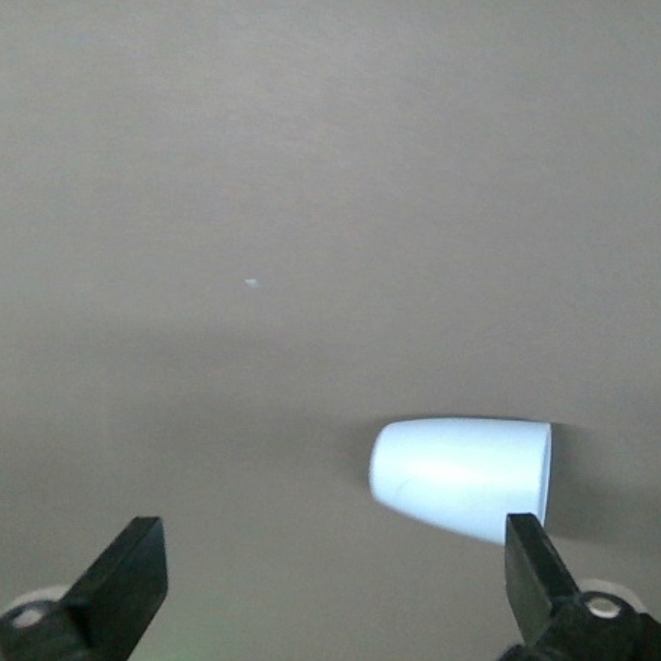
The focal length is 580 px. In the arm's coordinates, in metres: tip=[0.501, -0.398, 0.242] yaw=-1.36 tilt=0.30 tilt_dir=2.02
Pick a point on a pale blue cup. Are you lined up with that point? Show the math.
Pale blue cup: pixel (461, 478)
Where the gripper would land: (464, 366)
Gap right in the image ≈ 0.008 m
Gap up in the image ≈ -0.053 m
Image right, in the arm's axes = (cos(yaw), sin(yaw)) = (cos(-1.36), sin(-1.36)) = (0.209, -0.978)
Image up, in the arm's axes = (-sin(yaw), cos(yaw)) = (0.978, 0.209)
Move = gap right * image right + gap up * image up = 0.008 * (0.209, -0.978) + (-0.053) * (0.978, 0.209) = (-0.050, -0.019) m
Target = tip + move = (0.501, -0.398) + (-0.050, -0.019) = (0.451, -0.417) m
Distance to move = sqrt((-0.050)^2 + (-0.019)^2) = 0.053 m
Lined up (within 0.02 m)? 0.053 >= 0.02, so no
